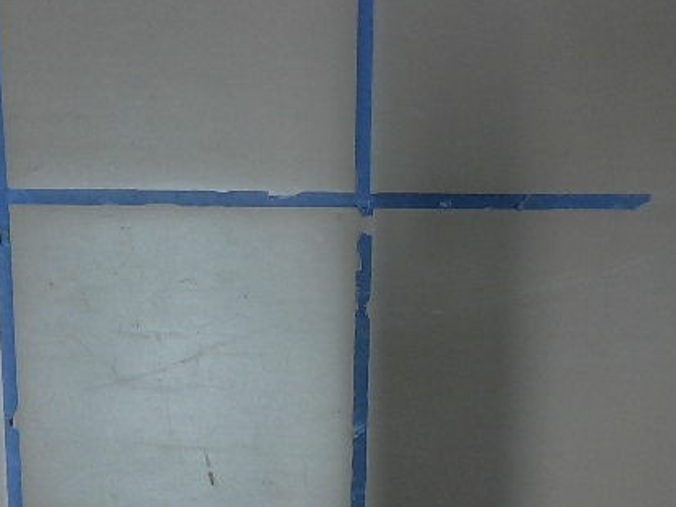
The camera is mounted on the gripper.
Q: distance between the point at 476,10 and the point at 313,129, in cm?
about 12.6cm

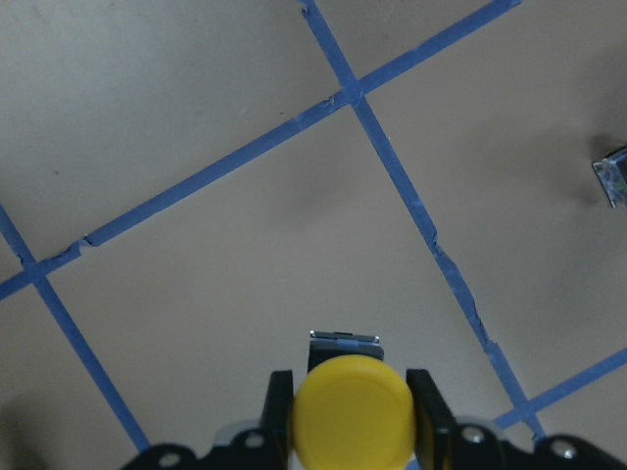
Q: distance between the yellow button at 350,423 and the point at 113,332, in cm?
about 22.1cm

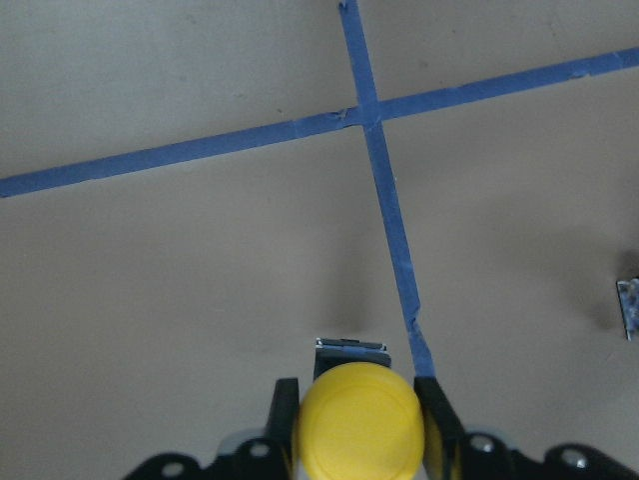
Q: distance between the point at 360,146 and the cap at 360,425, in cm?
about 14.5cm

